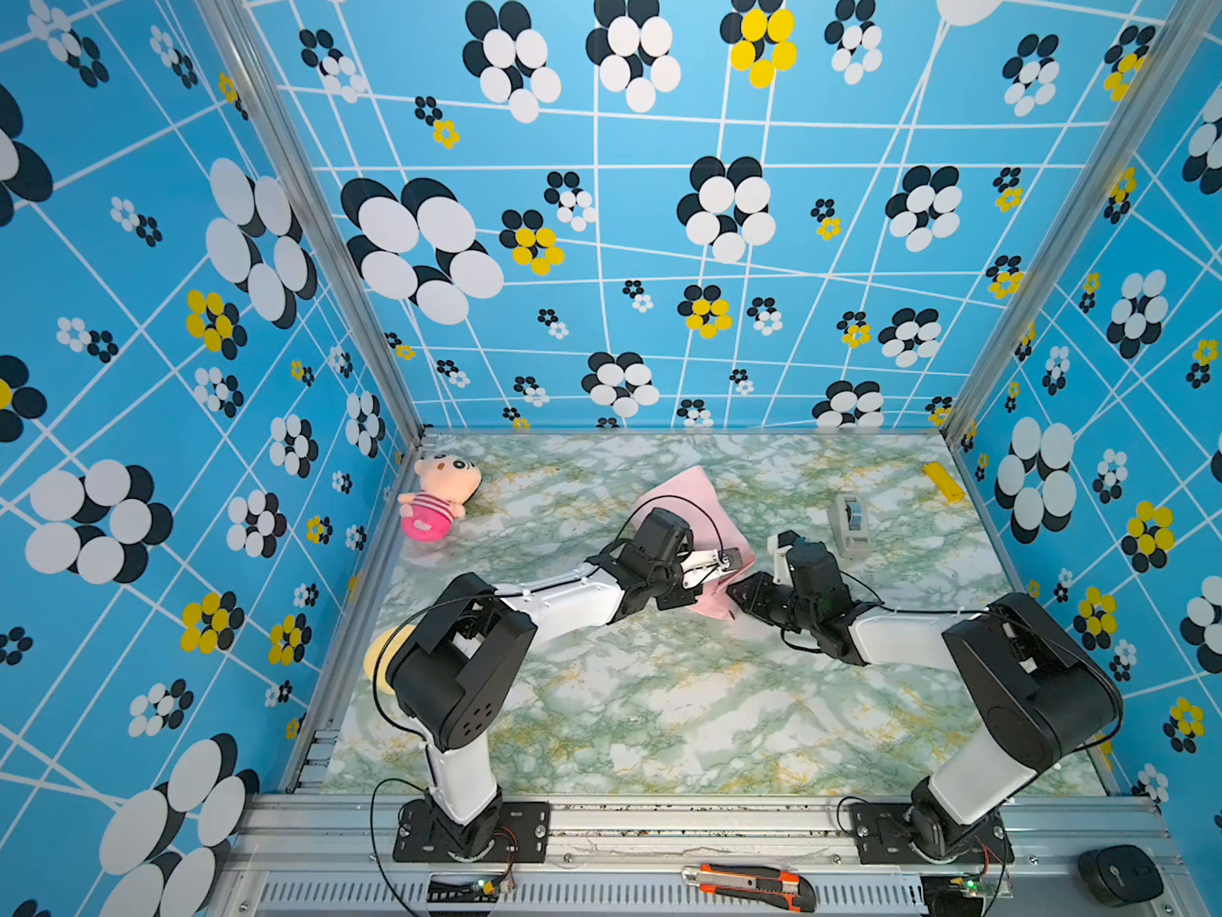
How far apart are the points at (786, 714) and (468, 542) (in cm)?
63.0
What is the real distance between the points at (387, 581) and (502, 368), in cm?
46.6
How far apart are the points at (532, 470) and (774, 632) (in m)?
0.57
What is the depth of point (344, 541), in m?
1.03
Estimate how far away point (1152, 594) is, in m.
0.78
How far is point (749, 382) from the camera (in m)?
1.18
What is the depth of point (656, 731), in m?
0.84
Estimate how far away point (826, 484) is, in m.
1.14
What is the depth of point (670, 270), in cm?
98.9
